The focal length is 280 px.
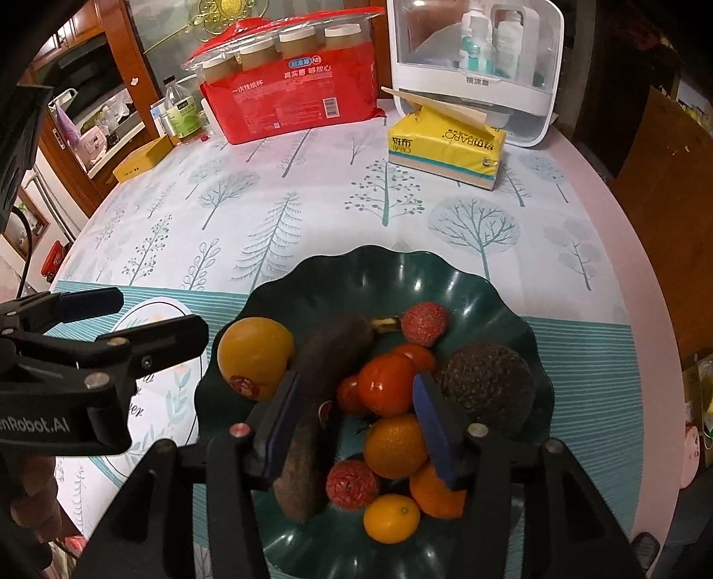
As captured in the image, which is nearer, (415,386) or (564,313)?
(415,386)

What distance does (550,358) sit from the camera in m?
0.170

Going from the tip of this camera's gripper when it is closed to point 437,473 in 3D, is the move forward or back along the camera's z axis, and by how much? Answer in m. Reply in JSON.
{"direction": "back", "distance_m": 0.056}

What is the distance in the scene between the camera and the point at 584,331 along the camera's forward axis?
0.573ft

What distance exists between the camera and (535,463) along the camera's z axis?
0.061m

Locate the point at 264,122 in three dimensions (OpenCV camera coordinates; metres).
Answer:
(-0.159, -0.314, 0.367)

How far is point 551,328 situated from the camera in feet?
0.596

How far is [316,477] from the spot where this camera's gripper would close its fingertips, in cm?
6.4

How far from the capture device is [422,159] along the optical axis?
0.907ft

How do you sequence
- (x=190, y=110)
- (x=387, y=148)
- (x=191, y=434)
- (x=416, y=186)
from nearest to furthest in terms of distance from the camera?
(x=191, y=434) → (x=416, y=186) → (x=387, y=148) → (x=190, y=110)

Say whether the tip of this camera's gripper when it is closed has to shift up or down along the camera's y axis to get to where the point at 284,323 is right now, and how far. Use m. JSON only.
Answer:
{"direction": "up", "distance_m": 0.024}

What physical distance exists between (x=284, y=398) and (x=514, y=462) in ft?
0.272

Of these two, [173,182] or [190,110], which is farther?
[190,110]

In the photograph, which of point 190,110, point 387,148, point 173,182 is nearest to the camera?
point 387,148

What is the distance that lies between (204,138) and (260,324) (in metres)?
0.571

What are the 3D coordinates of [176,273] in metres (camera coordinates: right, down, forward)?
(-0.203, -0.037, 0.256)

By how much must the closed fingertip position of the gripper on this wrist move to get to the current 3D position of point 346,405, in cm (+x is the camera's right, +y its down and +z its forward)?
(-0.8, 2.1, 2.0)

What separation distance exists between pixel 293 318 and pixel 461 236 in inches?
6.59

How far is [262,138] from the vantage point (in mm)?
399

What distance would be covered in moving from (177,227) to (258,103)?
0.237 metres

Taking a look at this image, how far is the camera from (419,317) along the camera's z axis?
17.0 centimetres

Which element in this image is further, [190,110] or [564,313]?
[190,110]

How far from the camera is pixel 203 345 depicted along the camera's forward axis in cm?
10.2

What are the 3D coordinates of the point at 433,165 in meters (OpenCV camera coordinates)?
(0.088, -0.164, 0.276)

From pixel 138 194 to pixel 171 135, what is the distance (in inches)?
8.65

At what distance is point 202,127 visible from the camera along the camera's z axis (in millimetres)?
466

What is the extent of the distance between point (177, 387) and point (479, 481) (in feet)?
0.765
